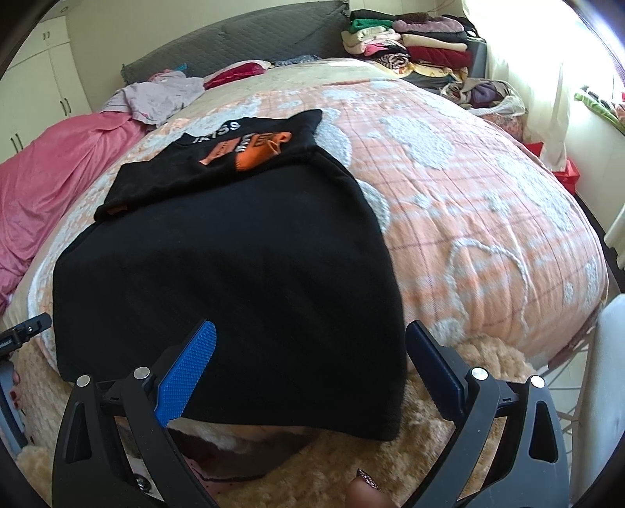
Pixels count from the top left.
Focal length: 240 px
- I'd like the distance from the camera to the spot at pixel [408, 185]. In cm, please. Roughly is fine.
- The depth is 21 centimeters.
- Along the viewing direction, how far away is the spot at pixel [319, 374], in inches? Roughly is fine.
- 6 inches or so.
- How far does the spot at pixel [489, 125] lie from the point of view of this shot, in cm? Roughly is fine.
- Approximately 32 centimeters.
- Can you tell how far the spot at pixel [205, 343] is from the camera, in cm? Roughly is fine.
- Roughly 10 centimeters.
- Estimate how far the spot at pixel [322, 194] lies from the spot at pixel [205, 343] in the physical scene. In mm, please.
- Straight line: 157 millimeters.
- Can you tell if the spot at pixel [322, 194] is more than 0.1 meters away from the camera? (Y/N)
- Y
